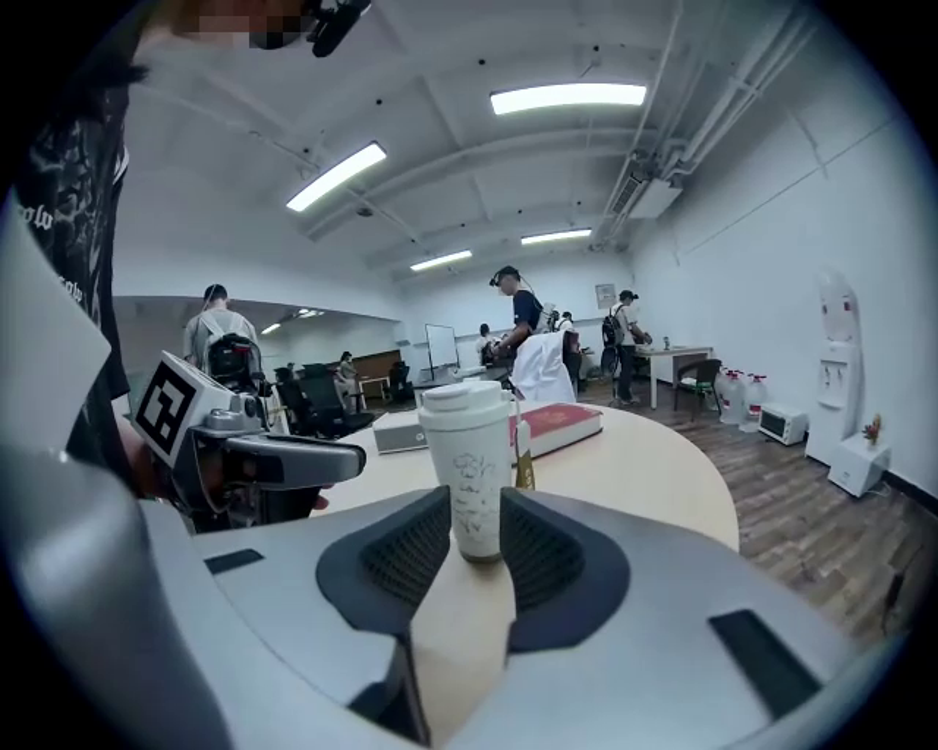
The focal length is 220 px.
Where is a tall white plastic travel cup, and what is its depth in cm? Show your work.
Pixel: (469, 491)
Opposite edges: (435, 471), (510, 469)
Size in pixels = √((510 - 435)² + (471 - 469)²) = 75 px
Real size ≈ 6.9 cm
Depth = focal length · real size / size in pixels = 220 · 6.9 / 75 = 20.2 cm
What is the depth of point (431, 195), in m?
2.87
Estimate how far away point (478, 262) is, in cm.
503.8
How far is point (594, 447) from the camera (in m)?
0.44
